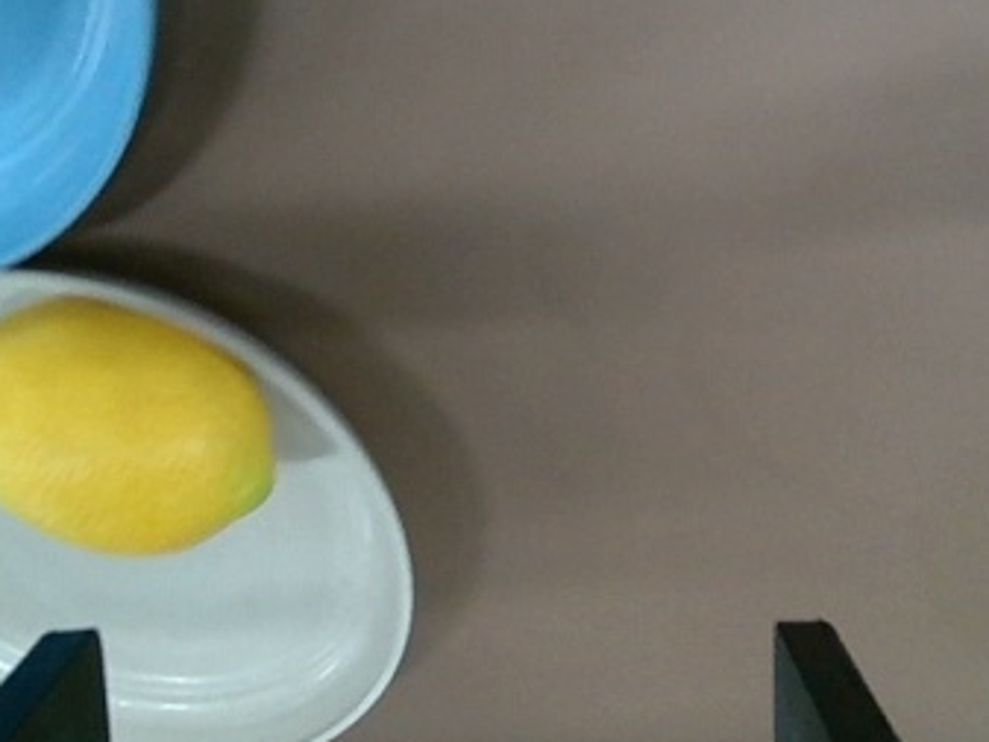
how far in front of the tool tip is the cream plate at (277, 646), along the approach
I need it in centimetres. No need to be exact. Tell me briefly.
Estimated 21 cm.
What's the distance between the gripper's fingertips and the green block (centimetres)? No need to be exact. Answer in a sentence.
I don't see a green block.
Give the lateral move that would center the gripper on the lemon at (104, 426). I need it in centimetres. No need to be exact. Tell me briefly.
About 9 cm left.
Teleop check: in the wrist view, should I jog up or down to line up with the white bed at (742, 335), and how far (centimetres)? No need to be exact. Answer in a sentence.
I can't find the white bed in this picture.
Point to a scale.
I can't spot any scale.
